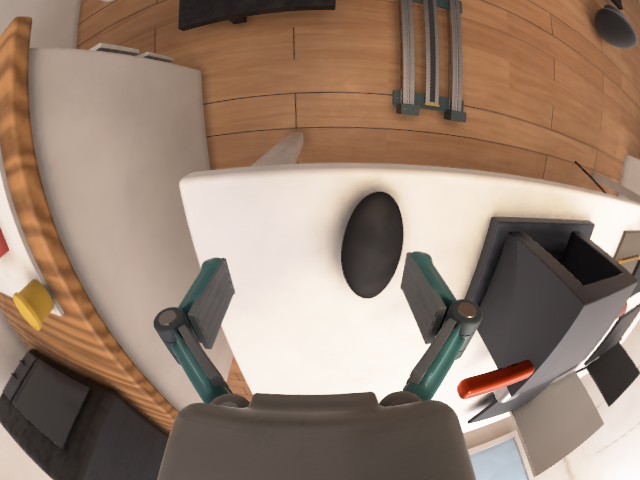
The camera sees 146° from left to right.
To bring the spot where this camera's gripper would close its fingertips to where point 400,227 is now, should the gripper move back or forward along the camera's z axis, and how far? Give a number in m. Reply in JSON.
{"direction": "forward", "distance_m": 0.069}

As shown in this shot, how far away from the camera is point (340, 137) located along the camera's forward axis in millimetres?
864

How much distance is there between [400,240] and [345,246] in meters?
0.05

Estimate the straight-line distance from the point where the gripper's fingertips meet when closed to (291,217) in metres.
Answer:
0.09

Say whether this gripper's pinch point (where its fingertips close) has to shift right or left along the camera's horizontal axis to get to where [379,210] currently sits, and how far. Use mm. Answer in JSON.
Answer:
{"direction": "right", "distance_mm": 48}

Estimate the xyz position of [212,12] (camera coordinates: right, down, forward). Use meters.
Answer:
(-0.344, -0.727, 0.514)

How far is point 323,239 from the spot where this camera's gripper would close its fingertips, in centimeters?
9.1

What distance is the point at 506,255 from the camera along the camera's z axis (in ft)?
0.68

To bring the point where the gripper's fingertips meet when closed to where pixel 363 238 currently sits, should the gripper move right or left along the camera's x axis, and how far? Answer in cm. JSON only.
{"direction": "right", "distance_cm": 3.6}

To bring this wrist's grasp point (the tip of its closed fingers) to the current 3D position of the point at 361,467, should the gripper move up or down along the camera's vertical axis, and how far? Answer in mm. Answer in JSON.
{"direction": "down", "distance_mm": 26}

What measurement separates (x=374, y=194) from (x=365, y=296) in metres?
0.10

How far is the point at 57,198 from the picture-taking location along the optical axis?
24.4 cm

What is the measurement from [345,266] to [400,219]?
0.06 m

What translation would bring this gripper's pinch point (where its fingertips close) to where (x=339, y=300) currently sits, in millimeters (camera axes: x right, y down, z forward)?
(23, 46, 125)

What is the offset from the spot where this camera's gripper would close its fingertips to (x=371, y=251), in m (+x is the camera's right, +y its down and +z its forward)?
(0.044, -0.009, 0.066)

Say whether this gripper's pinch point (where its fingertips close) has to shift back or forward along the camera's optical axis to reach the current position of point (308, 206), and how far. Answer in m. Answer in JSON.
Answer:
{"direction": "forward", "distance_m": 0.073}

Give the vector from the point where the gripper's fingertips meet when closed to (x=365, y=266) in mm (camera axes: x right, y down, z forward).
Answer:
(40, 4, 72)

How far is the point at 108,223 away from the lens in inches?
15.01

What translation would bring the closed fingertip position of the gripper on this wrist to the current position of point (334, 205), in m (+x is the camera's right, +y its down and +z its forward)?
(0.014, -0.047, 0.073)

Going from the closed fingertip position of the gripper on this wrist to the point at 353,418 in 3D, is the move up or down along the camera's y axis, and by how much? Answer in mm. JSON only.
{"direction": "down", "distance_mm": 21}
